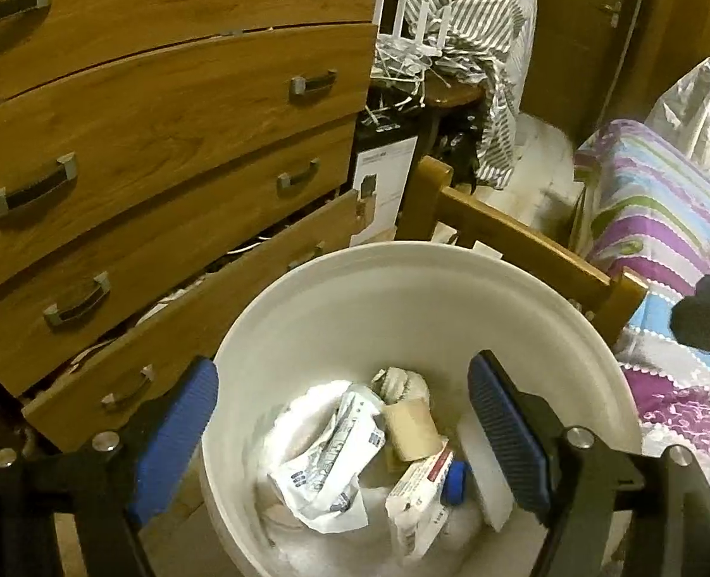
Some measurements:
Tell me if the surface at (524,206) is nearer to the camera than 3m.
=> yes
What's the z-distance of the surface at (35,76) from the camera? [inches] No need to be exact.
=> 9in
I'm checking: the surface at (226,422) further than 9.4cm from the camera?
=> yes
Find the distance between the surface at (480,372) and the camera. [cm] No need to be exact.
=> 11cm
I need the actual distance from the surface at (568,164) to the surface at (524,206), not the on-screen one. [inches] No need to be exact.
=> 29in
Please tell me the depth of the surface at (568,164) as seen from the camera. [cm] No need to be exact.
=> 179cm
